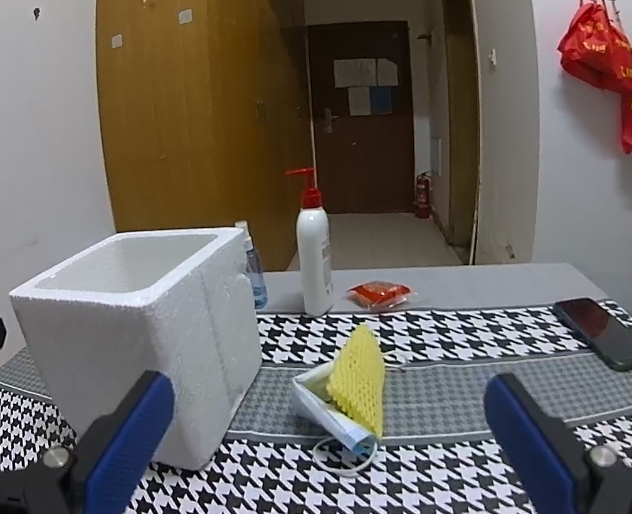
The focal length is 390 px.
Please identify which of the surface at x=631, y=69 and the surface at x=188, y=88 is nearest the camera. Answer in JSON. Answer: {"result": "surface at x=631, y=69"}
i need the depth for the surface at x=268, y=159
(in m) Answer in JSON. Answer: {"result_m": 2.32}
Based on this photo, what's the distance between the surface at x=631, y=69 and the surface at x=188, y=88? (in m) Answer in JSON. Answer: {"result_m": 1.76}
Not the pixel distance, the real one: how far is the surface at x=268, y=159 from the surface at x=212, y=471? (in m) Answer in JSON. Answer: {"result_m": 2.19}
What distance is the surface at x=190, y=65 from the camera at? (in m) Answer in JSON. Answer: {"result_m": 1.39}
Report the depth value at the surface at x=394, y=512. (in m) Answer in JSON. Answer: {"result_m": 0.23}
